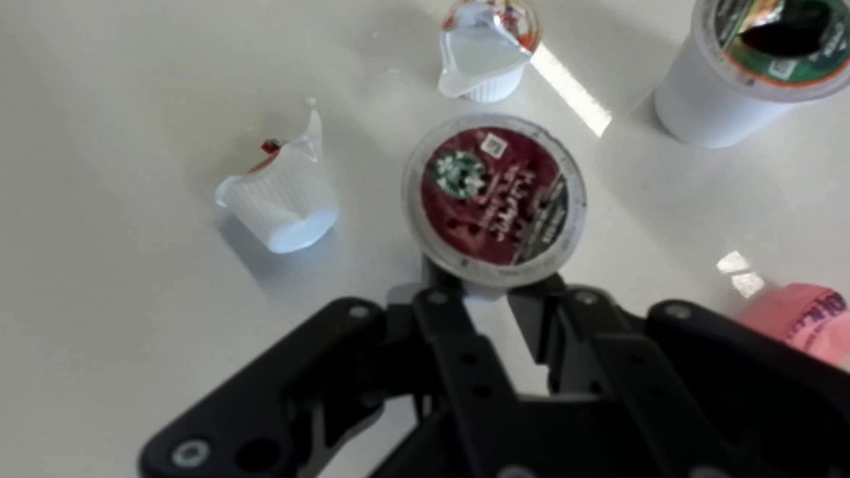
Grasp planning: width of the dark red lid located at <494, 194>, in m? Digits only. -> 0.047
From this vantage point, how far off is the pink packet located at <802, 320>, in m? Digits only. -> 0.168
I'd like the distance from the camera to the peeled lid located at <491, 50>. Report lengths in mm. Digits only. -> 180
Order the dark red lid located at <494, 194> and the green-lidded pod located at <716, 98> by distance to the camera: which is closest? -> dark red lid
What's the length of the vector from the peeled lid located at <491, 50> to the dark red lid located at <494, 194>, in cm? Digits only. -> 6.4
